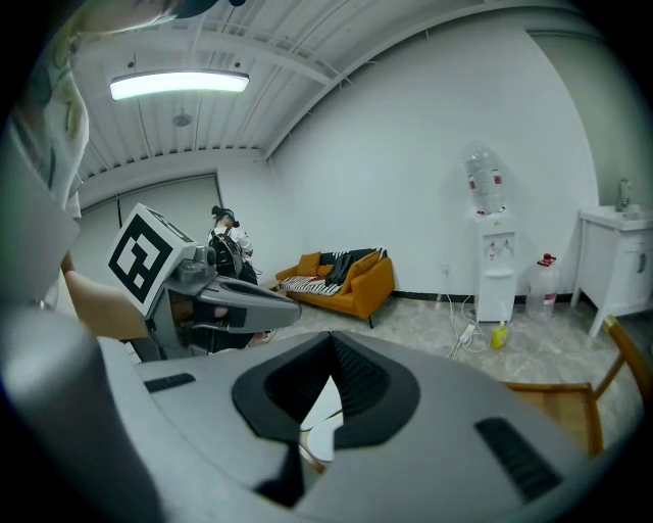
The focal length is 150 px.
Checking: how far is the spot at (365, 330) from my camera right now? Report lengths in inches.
Close to 53.7 in.
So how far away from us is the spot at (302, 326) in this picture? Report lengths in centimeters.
It's about 172.5 cm away.
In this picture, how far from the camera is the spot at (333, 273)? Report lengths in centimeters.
Somewhere near 180.0 cm.
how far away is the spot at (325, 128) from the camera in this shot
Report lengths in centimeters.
Its depth is about 165.3 cm.
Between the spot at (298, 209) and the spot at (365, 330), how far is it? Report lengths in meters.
I'd say 2.079 m.
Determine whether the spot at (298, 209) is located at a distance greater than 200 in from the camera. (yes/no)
no
